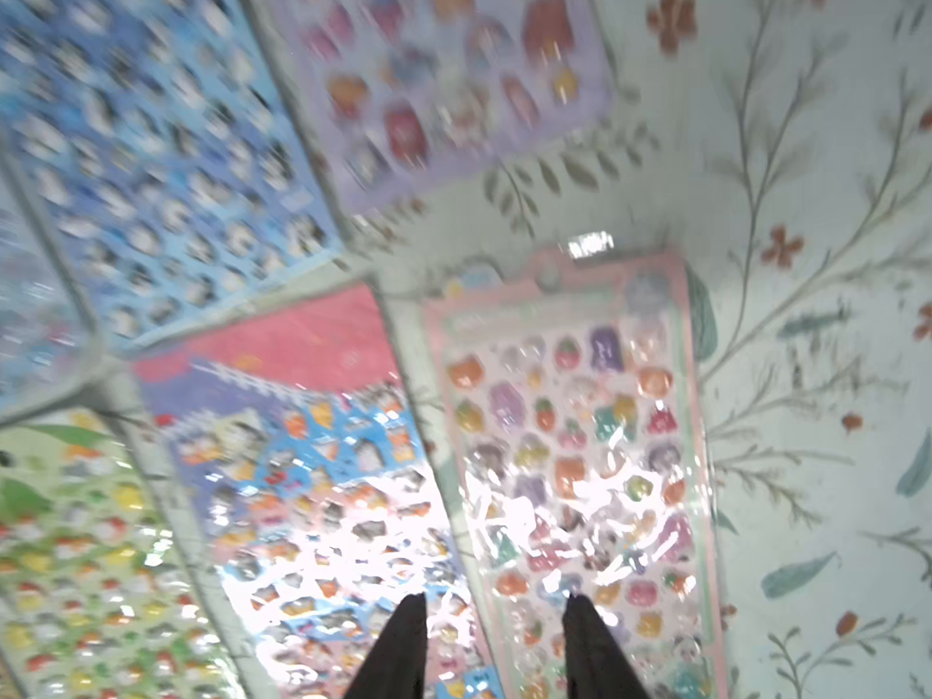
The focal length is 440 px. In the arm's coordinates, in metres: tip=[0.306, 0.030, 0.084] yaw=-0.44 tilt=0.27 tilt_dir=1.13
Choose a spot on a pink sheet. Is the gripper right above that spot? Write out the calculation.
Pink sheet: at (579, 474)
Going straight down, the gripper lands at: (503, 468)
Offset right in the image ≈ 0.029 m
Offset up in the image ≈ -0.002 m
Image right, in the arm's axes = (cos(yaw), sin(yaw)) = (cos(-0.44), sin(-0.44)) = (0.905, -0.426)
Image up, in the arm's axes = (-sin(yaw), cos(yaw)) = (0.426, 0.905)
Move = offset right × image right + offset up × image up = 0.029 × (0.905, -0.426) + (-0.002) × (0.426, 0.905) = (0.025, -0.014) m
New position = tip + move = (0.306, 0.030) + (0.025, -0.014) = (0.331, 0.016) m
Length of the move = √(0.025² + (-0.014)²) = 0.029 m
Lined up (within 0.02 m)? 0.029 ≥ 0.02, so no
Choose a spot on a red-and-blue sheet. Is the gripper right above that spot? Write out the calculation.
Red-and-blue sheet: at (313, 461)
Going straight down, the gripper lands at: (503, 468)
Offset right in the image ≈ -0.075 m
Offset up in the image ≈ 0.002 m
Image right, in the arm's axes = (cos(yaw), sin(yaw)) = (cos(-0.44), sin(-0.44)) = (0.905, -0.426)
Image up, in the arm's axes = (-sin(yaw), cos(yaw)) = (0.426, 0.905)
Move = offset right × image right + offset up × image up = -0.075 × (0.905, -0.426) + 0.002 × (0.426, 0.905) = (-0.067, 0.034) m
New position = tip + move = (0.306, 0.030) + (-0.067, 0.034) = (0.239, 0.064) m
Length of the move = √((-0.067)² + 0.034²) = 0.075 m
Lined up (within 0.02 m)? 0.075 ≥ 0.02, so no
